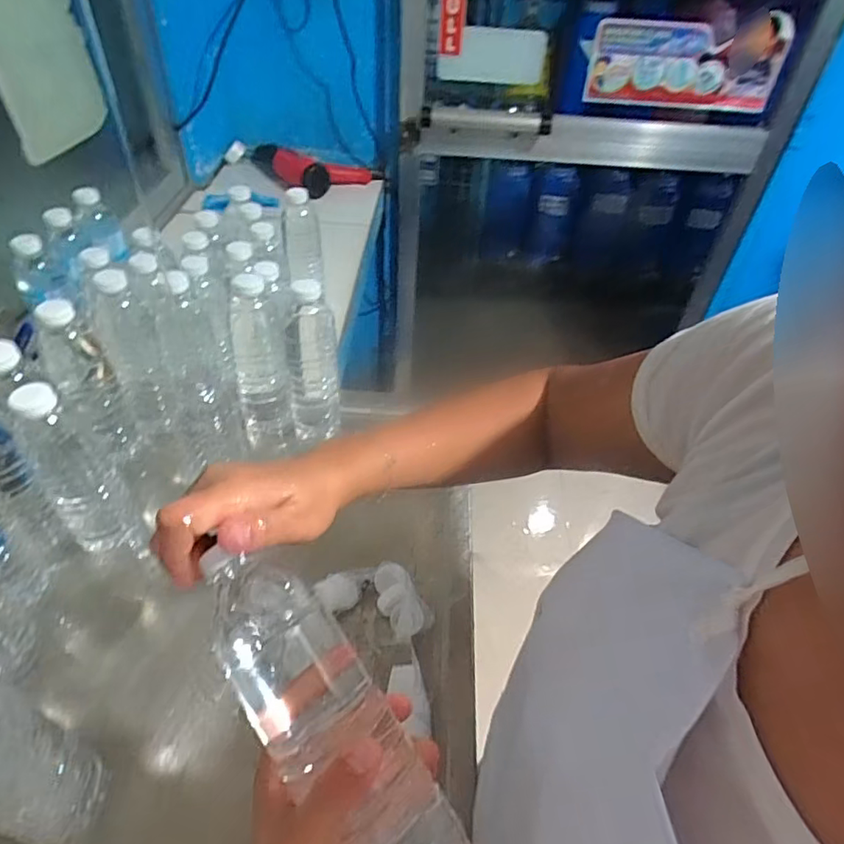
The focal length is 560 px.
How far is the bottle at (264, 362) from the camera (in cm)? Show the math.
Edges: (246, 272), (273, 451)
Physical size ~ 21.4 cm
Size in the image = sqrt((273 - 246)**2 + (451 - 272)**2) = 181 px
Depth = focal length * physical size / size in the image = 560 * 21.4 / 181 = 66.2 cm
